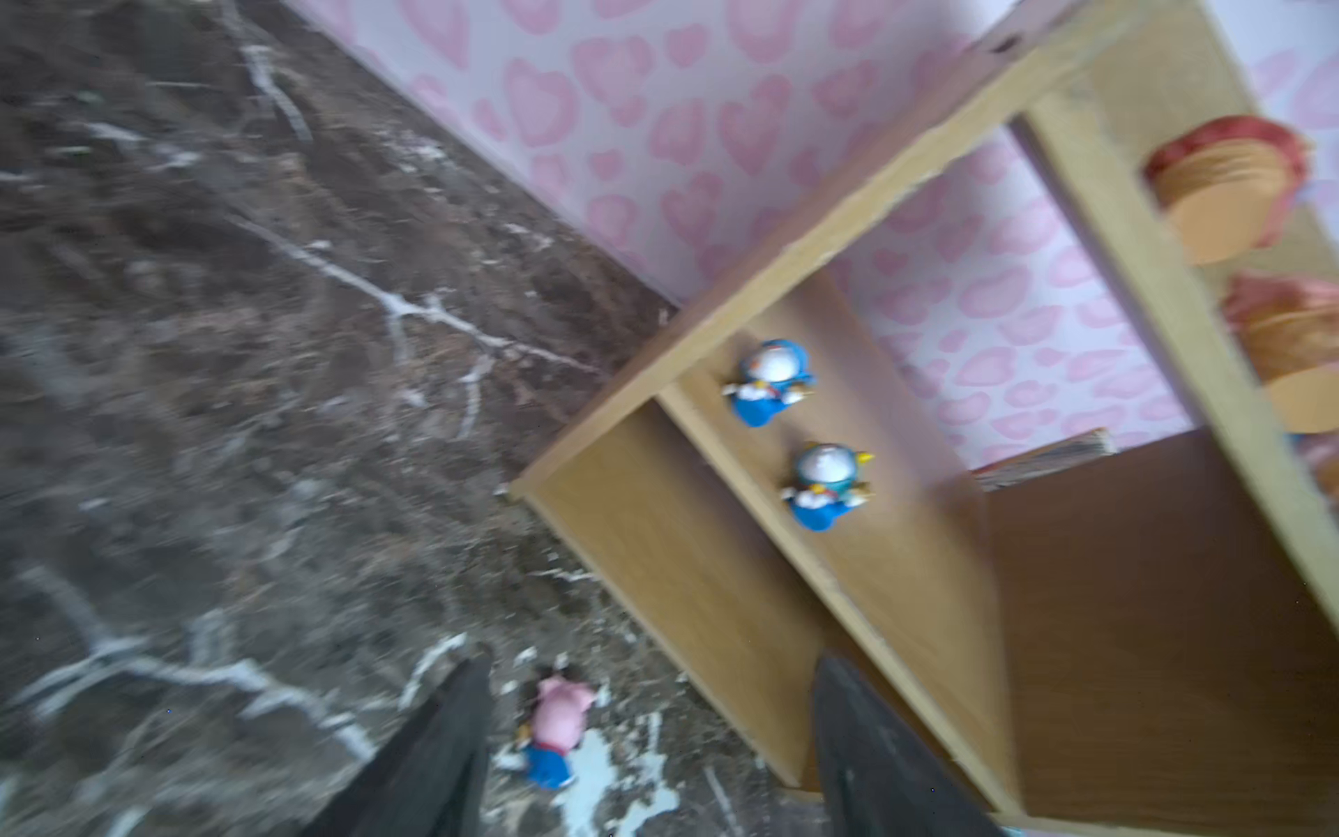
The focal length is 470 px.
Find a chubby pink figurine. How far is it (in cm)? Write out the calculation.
Location: (565, 704)
Edges: (531, 726), (580, 739)
Apparent size = sqrt((580 - 531)^2 + (739 - 726)^2) = 51 px
True size: about 2.9 cm
Distance from the camera = focal length * true size / apparent size = 470 * 2.9 / 51 = 26.7 cm
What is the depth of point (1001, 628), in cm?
34.3
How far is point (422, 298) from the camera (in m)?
0.35
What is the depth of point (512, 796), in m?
0.26
